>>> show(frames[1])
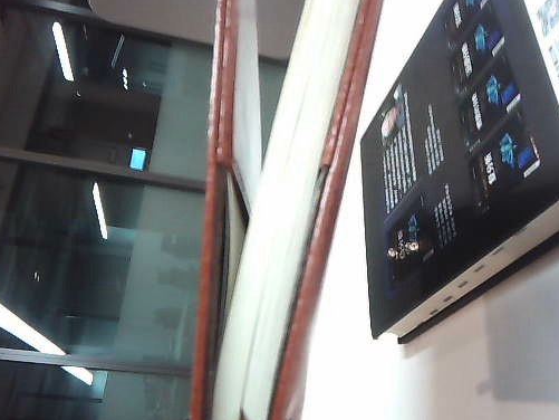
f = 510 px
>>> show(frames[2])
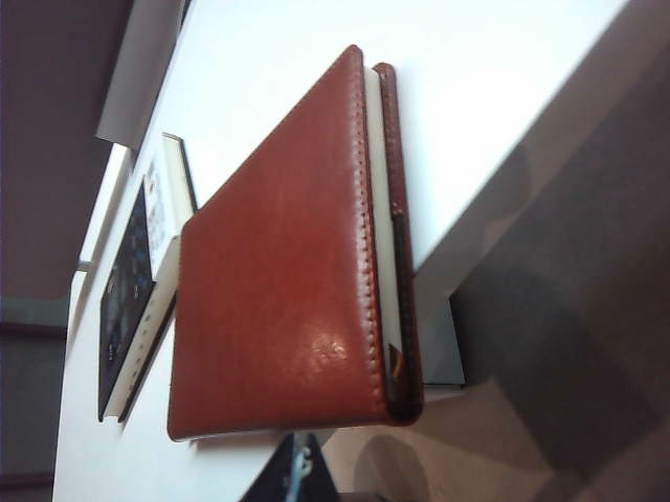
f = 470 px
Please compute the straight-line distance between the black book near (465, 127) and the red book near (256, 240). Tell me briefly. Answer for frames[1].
Around 0.7ft.
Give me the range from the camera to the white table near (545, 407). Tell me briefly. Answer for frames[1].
About 0.7ft.
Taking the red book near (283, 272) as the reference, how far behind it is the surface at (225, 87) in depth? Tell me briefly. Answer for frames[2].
My estimate is 0.7ft.
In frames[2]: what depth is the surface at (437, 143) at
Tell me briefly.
The surface at (437, 143) sits about 0.6ft away.
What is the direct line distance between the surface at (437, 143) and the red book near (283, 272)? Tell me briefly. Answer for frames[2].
They're about 0.3ft apart.
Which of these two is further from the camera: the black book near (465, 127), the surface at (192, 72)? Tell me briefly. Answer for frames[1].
The surface at (192, 72) is further away.
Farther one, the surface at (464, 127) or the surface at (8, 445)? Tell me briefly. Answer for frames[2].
Farther: the surface at (8, 445)
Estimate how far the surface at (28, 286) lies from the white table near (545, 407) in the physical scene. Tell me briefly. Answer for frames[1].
~10.6ft
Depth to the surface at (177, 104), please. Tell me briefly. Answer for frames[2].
Estimated at 1.8ft.
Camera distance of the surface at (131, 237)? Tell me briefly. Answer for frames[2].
Approximately 1.7ft.
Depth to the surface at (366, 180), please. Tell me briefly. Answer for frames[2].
Roughly 0.6ft.
